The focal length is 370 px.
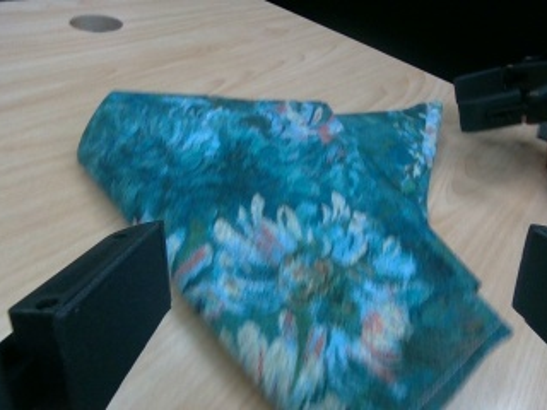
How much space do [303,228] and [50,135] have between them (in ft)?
0.61

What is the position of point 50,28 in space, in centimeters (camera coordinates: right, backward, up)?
(-21.5, -37.6, 17.2)

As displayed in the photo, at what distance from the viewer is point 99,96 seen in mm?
299

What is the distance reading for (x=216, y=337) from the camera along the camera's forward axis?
0.17 meters

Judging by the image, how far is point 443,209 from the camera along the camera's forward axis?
0.25 meters

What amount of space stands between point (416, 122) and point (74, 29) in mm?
341

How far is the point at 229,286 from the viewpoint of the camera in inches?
6.35

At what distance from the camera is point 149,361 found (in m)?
0.15

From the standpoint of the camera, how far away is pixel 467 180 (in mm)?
278

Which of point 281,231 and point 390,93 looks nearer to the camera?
point 281,231

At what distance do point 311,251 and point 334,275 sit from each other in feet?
0.05

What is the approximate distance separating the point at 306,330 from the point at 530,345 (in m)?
0.12

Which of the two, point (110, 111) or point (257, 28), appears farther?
point (257, 28)

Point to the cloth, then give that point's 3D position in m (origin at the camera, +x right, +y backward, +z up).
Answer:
(299, 248), at (0.013, -0.175, -0.021)

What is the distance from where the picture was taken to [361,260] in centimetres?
17.5

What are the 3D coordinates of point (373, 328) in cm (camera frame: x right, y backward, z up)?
(4.1, -14.8, -5.1)

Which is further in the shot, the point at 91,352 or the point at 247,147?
the point at 247,147

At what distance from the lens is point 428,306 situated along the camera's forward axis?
162 millimetres
